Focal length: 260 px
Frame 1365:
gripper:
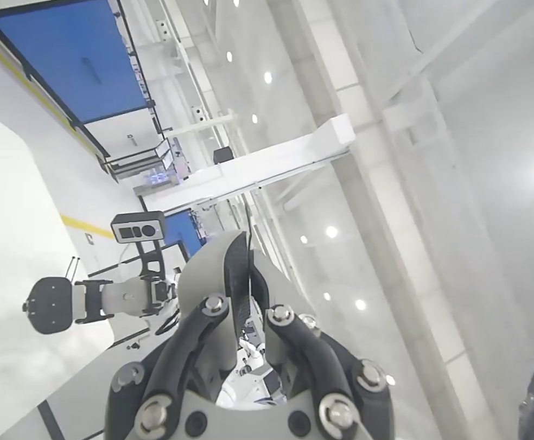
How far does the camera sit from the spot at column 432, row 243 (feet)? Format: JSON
{"value_ft": 8.7}
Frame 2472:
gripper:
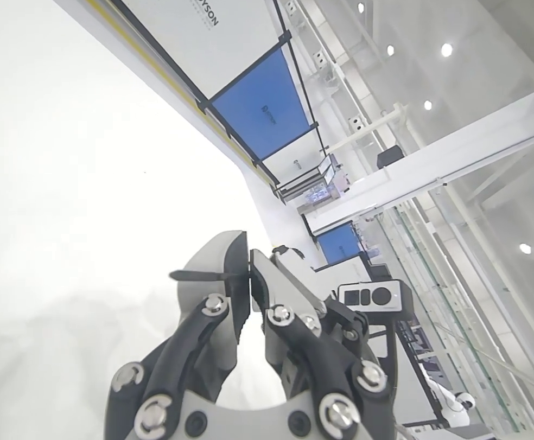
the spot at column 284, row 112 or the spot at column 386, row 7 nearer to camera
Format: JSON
{"value": "spot at column 284, row 112"}
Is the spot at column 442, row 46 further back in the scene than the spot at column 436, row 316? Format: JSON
{"value": false}
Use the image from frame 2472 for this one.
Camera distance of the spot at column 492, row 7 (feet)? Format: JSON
{"value_ft": 8.8}
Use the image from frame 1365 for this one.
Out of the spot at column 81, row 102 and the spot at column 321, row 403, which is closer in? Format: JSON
{"value": "spot at column 321, row 403"}
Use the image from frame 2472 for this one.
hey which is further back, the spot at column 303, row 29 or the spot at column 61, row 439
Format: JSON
{"value": "spot at column 303, row 29"}
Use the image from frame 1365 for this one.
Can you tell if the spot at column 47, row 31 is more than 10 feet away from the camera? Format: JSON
{"value": false}
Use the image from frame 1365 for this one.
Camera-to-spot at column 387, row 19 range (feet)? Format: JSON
{"value_ft": 7.8}
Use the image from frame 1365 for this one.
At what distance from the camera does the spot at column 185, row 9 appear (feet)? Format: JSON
{"value_ft": 16.0}
